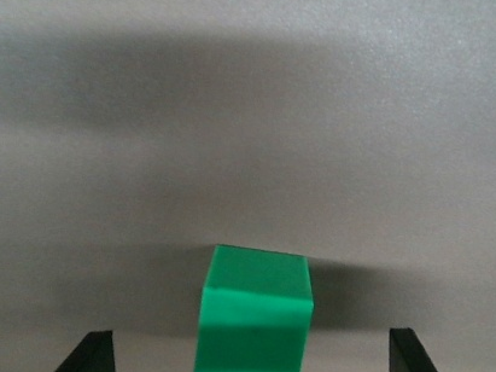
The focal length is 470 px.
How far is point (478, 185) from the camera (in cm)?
17.1
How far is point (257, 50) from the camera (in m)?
0.159
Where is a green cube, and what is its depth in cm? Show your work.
Location: (257, 295)
Edge pixels: (201, 312), (309, 327)
Apparent size = sqrt((309 - 201)^2 + (327 - 312)^2) = 109 px
Actual size: about 3.4 cm
Distance from the camera = focal length * actual size / apparent size = 470 * 3.4 / 109 = 14.7 cm
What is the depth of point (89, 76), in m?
0.160
